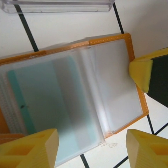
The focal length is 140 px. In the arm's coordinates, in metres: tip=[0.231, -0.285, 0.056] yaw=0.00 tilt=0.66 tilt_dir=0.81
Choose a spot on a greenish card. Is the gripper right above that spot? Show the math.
Greenish card: at (32, 105)
Spot straight below the gripper: (73, 122)
Offset right in the image: about -0.034 m
Offset up in the image: about 0.017 m
Image right, in the arm's axes = (cos(yaw), sin(yaw)) = (cos(0.00), sin(0.00)) = (1.000, 0.000)
Image up, in the arm's axes = (-sin(yaw), cos(yaw)) = (0.000, 1.000)
Move = offset right * image right + offset up * image up = -0.034 * (1.000, 0.000) + 0.017 * (0.000, 1.000) = (-0.034, 0.017) m
New position = tip + move = (0.231, -0.285) + (-0.034, 0.017) = (0.197, -0.268) m
Length of the move = sqrt((-0.034)^2 + 0.017^2) = 0.038 m
Lined up (within 0.02 m)? 0.038 >= 0.02, so no
